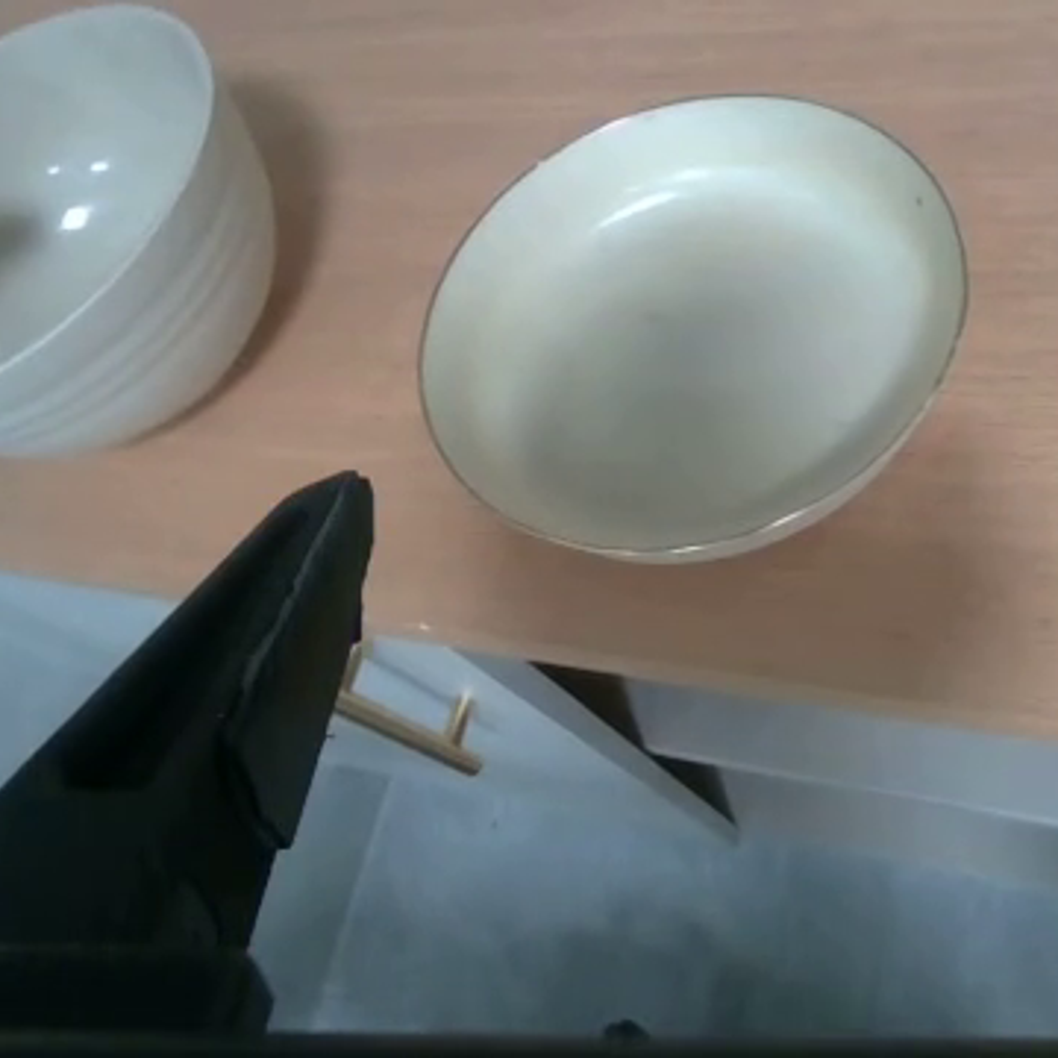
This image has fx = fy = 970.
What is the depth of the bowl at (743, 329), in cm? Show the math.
Physical span ≈ 13.3 cm
Edge pixels: (424, 329), (959, 329)
Span in pixels = 959 - 424 = 535 px
Distance = focal length × physical span / span in pixels = 970 × 13.3 / 535 = 24.1 cm
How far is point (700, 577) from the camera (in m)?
0.221
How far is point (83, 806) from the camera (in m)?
0.071
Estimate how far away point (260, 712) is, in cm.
8.5
